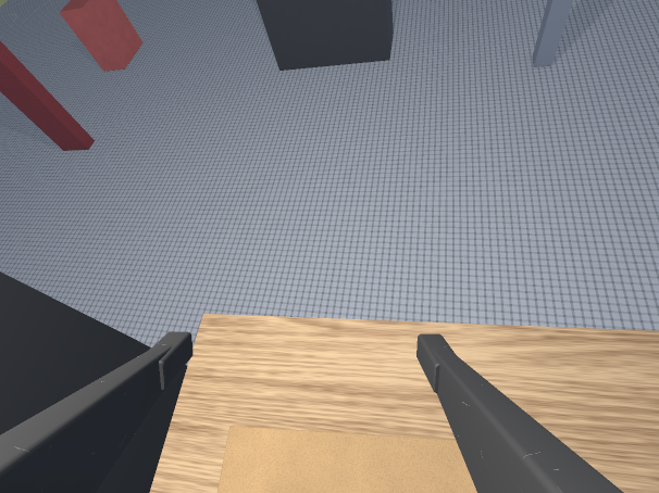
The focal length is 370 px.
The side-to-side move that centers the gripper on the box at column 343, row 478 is 2.1cm right.
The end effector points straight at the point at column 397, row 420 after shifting 8.2cm right and 18.7cm down.
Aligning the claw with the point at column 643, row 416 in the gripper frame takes 31.1cm right and 15.7cm down.
